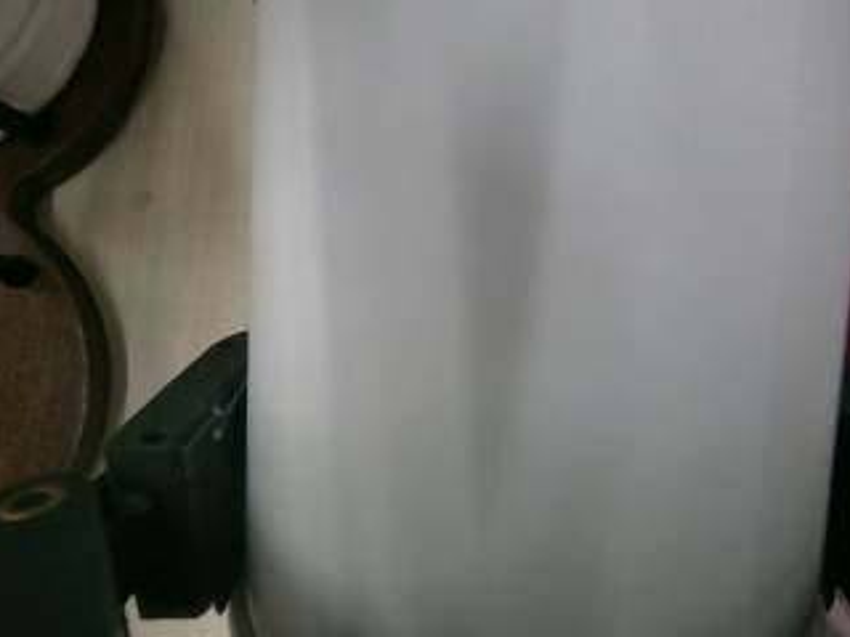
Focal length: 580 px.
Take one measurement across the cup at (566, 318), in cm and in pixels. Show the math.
True size ≈ 6.2 cm
Edges: (253, 318), (846, 318)
Size in pixels = 846 - 253 = 593 px
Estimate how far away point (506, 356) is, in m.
0.05
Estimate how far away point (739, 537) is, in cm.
5.8
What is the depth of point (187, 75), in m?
0.17
